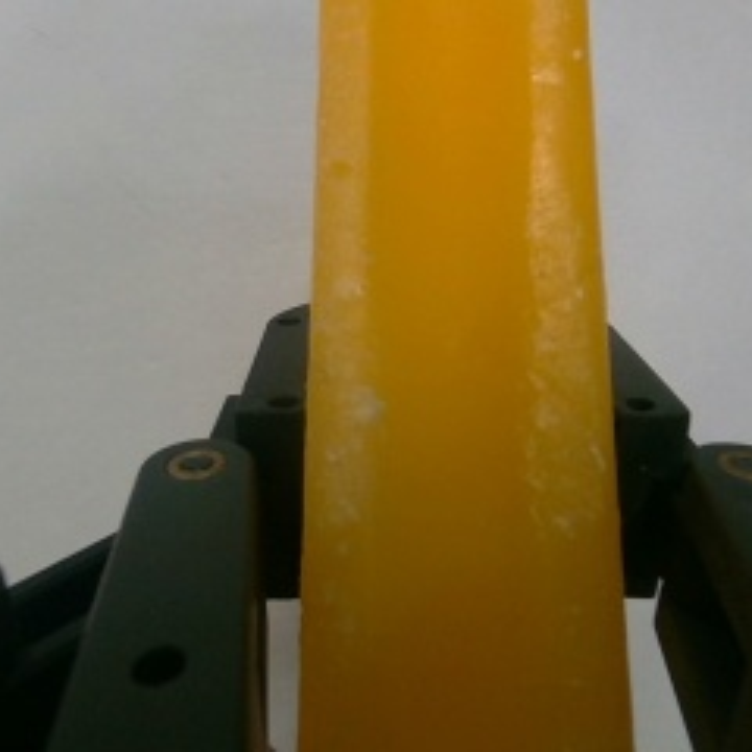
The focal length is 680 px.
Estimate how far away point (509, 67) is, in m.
0.08
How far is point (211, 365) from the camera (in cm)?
15.0
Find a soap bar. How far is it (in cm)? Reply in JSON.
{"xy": [465, 659], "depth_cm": 6.7}
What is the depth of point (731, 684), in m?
0.07
